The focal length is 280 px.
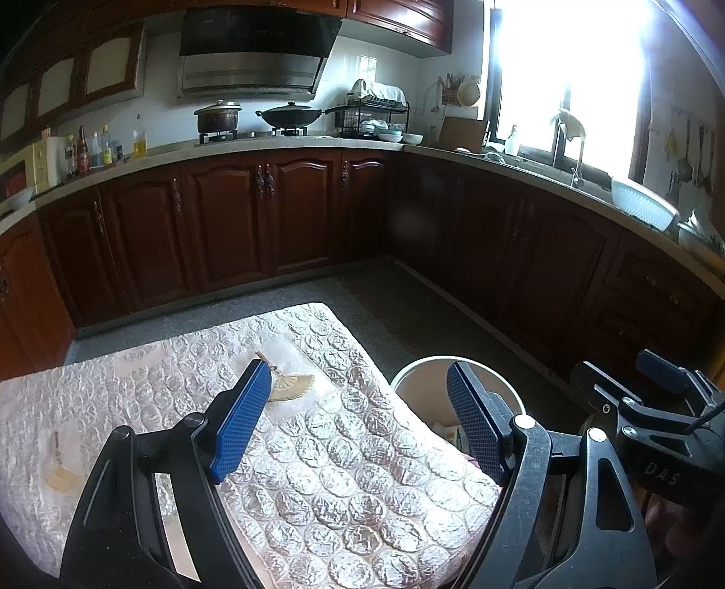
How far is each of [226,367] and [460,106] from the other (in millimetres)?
2140

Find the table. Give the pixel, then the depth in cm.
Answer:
(317, 453), 26.9 cm

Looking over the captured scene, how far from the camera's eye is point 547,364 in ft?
3.392

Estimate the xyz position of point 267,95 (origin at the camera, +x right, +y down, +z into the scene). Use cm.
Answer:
(-57.8, -127.3, 135.5)

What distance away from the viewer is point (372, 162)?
1438 millimetres

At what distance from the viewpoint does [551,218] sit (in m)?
0.877

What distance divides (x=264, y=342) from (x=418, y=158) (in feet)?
4.494

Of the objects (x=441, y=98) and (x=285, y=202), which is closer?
(x=285, y=202)

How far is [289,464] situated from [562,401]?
1.202 metres

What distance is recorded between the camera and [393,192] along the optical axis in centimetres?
162.7

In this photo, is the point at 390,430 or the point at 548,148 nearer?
the point at 390,430

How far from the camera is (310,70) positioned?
1320mm

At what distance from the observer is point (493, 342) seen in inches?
49.25

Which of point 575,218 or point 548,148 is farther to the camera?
point 548,148

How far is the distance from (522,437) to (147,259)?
1429 mm

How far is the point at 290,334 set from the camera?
16.99 inches

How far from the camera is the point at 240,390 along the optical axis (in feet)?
0.300

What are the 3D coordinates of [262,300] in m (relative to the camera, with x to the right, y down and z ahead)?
(-0.511, 0.014, 1.419)
